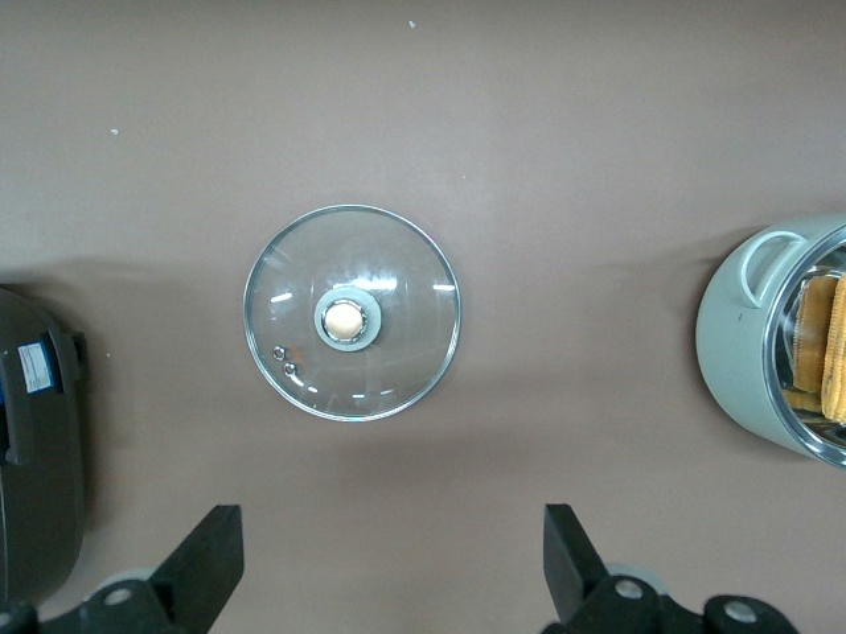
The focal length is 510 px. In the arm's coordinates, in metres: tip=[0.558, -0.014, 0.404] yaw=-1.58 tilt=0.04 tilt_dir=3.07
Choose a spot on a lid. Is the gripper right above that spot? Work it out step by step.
Lid: at (353, 303)
Spot straight below the gripper: (419, 332)
Gap right in the picture ≈ -0.064 m
Gap up in the picture ≈ 0.038 m
Picture right, in the arm's axes = (cos(yaw), sin(yaw)) = (cos(-1.58), sin(-1.58)) = (-0.009, -1.000)
Picture up, in the arm's axes = (-sin(yaw), cos(yaw)) = (1.000, -0.009)
Move = gap right × picture right + gap up × picture up = -0.064 × (-0.009, -1.000) + 0.038 × (1.000, -0.009) = (0.039, 0.064) m
Goal = tip + move = (0.558, -0.014) + (0.039, 0.064) = (0.597, 0.050) m
Length of the move = √(0.039² + 0.064²) = 0.075 m
Lined up (within 0.02 m)? 0.075 ≥ 0.02, so no
